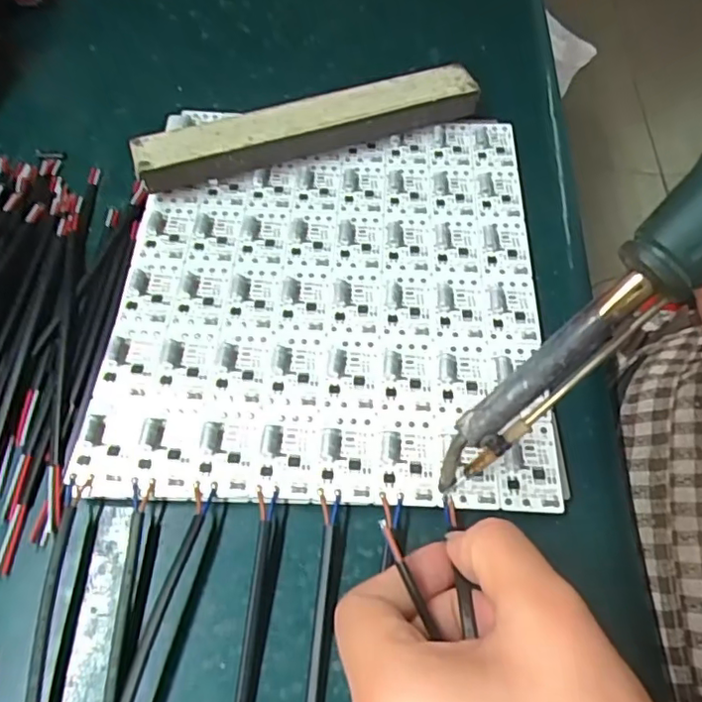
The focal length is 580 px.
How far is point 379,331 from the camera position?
282 millimetres

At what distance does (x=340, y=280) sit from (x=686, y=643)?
0.726ft

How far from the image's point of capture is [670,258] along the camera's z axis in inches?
7.38

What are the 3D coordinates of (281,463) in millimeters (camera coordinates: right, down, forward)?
(-30, 48, 247)

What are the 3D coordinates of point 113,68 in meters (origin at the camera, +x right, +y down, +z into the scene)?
(-0.164, -0.195, 0.402)

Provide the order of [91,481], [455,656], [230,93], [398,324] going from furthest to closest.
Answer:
1. [230,93]
2. [398,324]
3. [91,481]
4. [455,656]

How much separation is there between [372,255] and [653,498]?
18.0 cm

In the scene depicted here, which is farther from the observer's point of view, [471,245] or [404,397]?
[471,245]

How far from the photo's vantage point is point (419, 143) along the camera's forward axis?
13.84 inches

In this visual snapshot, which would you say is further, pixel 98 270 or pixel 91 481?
pixel 98 270

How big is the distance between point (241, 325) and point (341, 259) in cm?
6.4

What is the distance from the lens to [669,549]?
257 mm

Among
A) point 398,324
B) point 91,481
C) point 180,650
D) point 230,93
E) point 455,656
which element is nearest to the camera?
point 455,656

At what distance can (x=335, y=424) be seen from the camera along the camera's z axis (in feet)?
0.843

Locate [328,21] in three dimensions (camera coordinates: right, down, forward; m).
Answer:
(-0.018, -0.260, 0.458)

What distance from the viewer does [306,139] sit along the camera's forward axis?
33.0cm

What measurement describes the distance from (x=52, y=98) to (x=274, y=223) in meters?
0.207

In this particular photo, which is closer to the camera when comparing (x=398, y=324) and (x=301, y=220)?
(x=398, y=324)

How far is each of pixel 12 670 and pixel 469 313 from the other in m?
0.239

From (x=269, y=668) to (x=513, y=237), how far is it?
0.234 meters

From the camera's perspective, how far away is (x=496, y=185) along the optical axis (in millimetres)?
333

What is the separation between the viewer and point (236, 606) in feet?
0.740

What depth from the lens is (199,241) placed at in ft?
1.018
